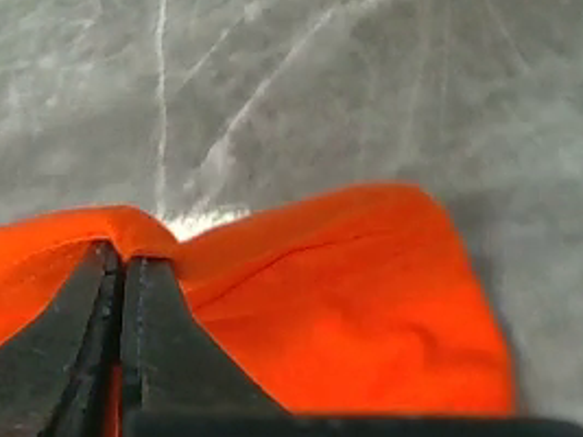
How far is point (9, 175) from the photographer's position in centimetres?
39.3

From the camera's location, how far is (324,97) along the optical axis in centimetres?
36.8

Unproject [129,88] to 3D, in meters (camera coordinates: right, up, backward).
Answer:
(-0.074, 0.059, -0.383)

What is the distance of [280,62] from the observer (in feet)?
1.218

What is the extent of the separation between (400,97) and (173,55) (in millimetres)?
101

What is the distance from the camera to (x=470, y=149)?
358 mm

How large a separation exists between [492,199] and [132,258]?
0.248 metres

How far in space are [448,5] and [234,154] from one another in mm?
108

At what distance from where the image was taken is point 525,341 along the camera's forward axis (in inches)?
13.91

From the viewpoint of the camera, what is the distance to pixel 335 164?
0.367 meters

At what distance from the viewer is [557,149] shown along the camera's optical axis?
35.2cm

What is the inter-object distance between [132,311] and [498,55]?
281 millimetres

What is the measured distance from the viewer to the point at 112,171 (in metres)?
0.384

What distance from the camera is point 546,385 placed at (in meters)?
0.352

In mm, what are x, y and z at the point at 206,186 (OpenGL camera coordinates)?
(-38, 14, -376)

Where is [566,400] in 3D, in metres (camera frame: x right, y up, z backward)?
(0.102, -0.068, -0.351)

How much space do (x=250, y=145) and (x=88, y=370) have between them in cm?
28.8
